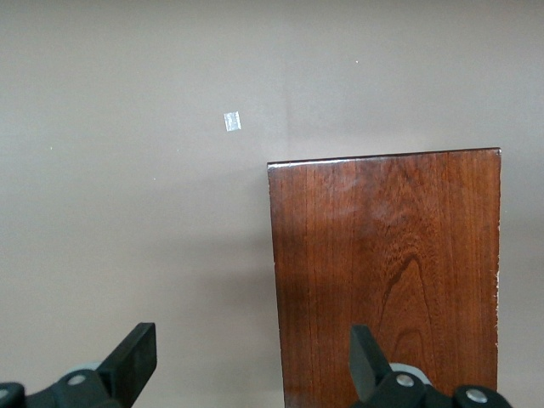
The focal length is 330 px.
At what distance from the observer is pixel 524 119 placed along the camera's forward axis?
1.826 ft

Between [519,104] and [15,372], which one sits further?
[15,372]

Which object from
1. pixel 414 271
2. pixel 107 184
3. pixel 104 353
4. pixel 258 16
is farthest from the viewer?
pixel 104 353

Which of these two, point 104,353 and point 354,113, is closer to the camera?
point 354,113

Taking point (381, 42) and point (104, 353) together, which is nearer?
point (381, 42)

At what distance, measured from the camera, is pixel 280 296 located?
375mm

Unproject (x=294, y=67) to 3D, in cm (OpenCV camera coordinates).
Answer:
(3.3, -23.3, 54.5)

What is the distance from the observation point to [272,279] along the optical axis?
1.934 ft

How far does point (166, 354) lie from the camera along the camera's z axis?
60.8cm

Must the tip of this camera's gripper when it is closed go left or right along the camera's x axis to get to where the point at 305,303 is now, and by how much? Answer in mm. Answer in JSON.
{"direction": "right", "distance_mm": 46}

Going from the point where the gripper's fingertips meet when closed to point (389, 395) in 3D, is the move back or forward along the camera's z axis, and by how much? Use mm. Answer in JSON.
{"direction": "back", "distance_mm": 67}

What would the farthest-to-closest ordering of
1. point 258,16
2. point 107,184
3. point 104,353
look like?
point 104,353 > point 107,184 > point 258,16

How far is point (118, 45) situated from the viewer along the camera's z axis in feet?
1.773

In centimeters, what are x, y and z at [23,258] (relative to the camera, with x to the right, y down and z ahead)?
(-45.1, 9.2, 58.5)

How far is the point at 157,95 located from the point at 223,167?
163 millimetres

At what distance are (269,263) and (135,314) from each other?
0.863ft

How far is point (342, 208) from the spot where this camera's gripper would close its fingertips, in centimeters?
22.4

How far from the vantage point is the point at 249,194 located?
1.875 feet

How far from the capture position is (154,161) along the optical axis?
56.4cm

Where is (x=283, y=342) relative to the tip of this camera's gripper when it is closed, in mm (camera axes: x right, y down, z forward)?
(21, 95, 218)

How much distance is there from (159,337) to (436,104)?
64.1 centimetres

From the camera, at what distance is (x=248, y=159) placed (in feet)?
1.850

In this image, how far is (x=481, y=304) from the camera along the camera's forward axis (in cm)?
37.7

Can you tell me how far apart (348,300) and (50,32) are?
62.3 centimetres

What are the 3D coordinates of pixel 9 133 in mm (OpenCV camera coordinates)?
(-453, -126, 558)

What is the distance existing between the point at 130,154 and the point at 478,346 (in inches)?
22.77

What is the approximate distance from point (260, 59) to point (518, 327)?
670 mm
